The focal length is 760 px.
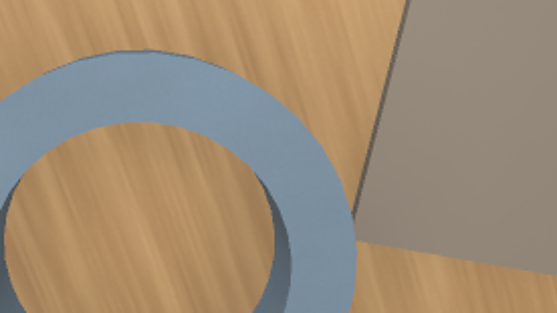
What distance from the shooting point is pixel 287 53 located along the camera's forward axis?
0.680 ft

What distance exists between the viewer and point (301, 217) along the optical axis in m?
0.190

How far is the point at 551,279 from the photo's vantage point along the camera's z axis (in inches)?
9.13

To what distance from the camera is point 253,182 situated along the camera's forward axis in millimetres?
211

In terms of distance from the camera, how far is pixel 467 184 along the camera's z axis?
8.59 inches

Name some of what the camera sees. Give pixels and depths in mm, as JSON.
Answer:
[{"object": "tile", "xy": [527, 116], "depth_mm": 218}]
